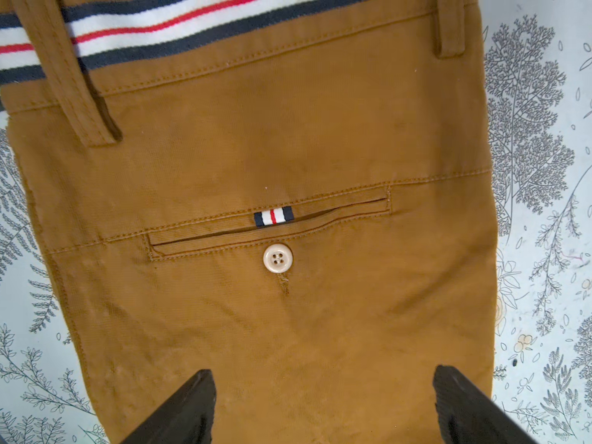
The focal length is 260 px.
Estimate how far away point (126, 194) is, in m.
0.134
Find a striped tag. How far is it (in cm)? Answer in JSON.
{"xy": [280, 215], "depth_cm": 14.7}
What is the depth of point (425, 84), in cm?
13.8
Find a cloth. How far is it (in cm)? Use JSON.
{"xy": [316, 113], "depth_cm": 13.5}
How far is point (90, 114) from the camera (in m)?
0.117
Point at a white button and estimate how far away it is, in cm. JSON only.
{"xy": [277, 255], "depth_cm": 15.0}
